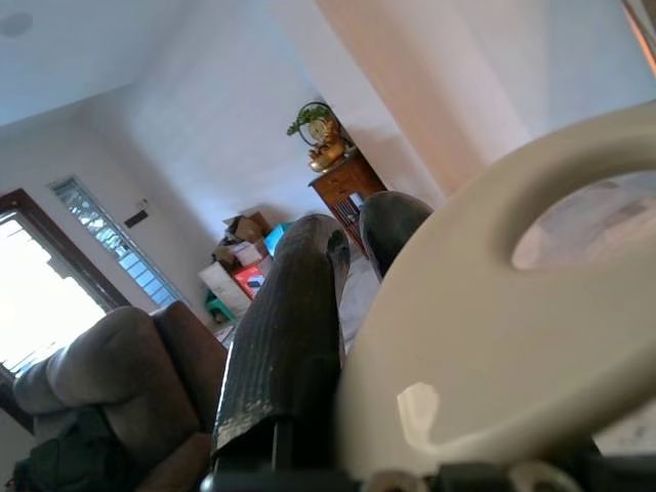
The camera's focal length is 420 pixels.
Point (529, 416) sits 0.07 meters from the camera.
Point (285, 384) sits 0.10 meters from the camera.
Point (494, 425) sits 0.07 meters from the camera.
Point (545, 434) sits 0.07 meters from the camera.
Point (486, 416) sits 0.07 meters from the camera.
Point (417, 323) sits 0.10 meters from the camera.
